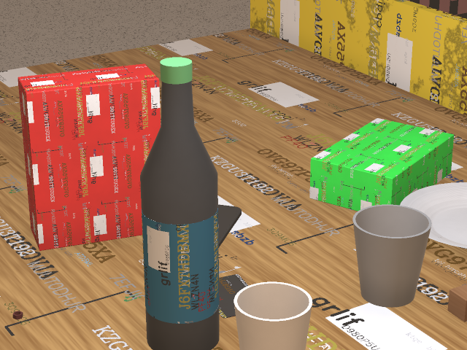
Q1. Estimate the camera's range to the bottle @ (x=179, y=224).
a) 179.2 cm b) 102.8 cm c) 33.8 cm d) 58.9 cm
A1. b) 102.8 cm

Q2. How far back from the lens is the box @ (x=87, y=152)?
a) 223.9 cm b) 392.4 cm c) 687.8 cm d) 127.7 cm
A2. d) 127.7 cm

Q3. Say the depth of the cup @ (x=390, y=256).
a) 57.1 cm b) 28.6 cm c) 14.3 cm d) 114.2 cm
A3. d) 114.2 cm

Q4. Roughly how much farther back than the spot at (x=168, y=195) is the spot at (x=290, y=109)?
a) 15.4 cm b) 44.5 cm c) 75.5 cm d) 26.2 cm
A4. c) 75.5 cm

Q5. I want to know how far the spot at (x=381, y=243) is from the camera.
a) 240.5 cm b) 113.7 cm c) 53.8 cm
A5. b) 113.7 cm

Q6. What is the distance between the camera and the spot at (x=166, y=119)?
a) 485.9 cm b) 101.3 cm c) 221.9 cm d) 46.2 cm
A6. b) 101.3 cm

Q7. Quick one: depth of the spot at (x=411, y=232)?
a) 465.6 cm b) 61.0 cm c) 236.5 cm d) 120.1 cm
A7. d) 120.1 cm

